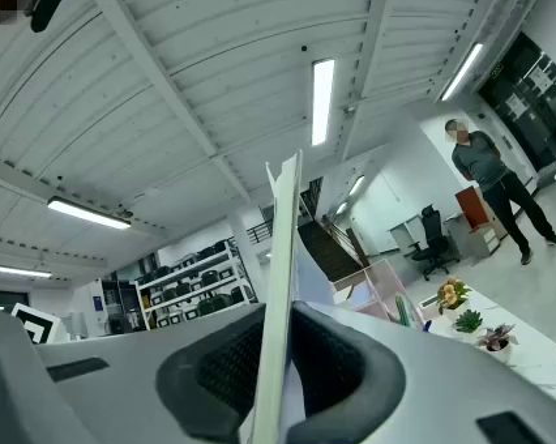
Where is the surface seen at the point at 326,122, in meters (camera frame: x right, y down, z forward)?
(0.564, -1.156, 2.069)

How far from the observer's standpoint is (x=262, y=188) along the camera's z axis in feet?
12.926

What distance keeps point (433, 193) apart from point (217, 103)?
12.724 ft

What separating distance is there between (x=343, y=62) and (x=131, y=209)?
3734 mm

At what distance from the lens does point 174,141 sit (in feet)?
6.756

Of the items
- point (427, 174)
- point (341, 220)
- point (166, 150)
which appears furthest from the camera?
point (341, 220)

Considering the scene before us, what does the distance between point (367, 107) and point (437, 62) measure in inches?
59.48

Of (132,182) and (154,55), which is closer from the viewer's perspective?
(154,55)

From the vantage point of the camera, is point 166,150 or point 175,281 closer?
point 166,150

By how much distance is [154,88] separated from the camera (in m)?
1.367

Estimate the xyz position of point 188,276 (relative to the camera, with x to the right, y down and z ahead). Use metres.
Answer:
(-1.788, 1.100, 3.757)

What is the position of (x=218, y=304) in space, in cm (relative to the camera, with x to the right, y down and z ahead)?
(-101.3, 141.8, 321.0)

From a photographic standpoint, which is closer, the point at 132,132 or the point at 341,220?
the point at 132,132

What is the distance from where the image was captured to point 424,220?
9.744 ft

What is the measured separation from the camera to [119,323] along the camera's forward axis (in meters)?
5.271

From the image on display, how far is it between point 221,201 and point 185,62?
9.285 ft

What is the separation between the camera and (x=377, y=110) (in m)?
2.843

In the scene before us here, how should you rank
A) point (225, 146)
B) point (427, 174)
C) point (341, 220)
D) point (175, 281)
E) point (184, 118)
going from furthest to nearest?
point (341, 220), point (175, 281), point (427, 174), point (225, 146), point (184, 118)

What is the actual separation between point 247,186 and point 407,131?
3277 millimetres

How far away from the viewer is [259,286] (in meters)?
3.540

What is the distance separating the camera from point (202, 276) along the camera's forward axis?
345.6 cm

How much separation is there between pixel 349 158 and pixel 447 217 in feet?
7.462

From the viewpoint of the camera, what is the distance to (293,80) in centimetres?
184.7
